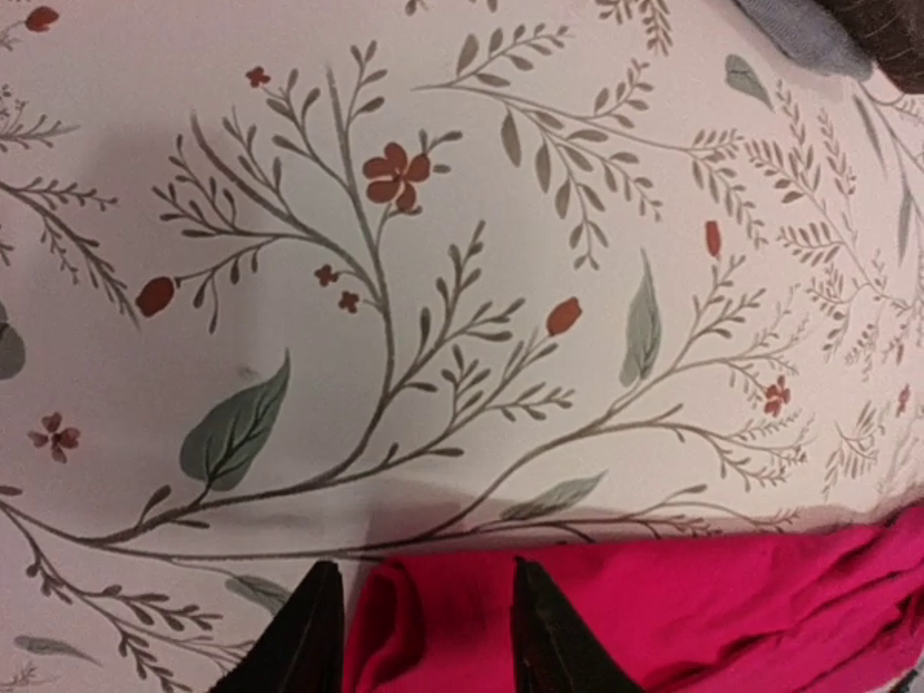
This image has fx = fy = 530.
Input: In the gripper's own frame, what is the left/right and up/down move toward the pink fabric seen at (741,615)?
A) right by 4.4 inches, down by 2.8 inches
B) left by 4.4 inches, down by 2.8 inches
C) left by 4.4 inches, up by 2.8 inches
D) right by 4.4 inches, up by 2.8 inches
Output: A)
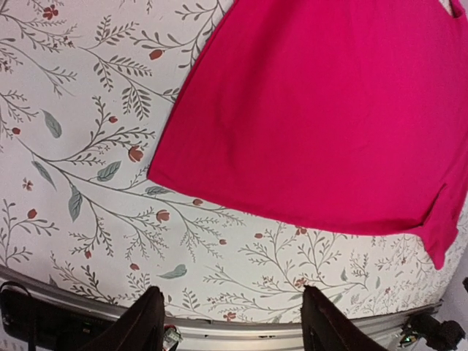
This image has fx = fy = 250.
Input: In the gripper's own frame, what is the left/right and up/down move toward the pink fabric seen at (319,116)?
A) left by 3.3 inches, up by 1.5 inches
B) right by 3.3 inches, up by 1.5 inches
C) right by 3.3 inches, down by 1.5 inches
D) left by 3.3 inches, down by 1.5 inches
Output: B)
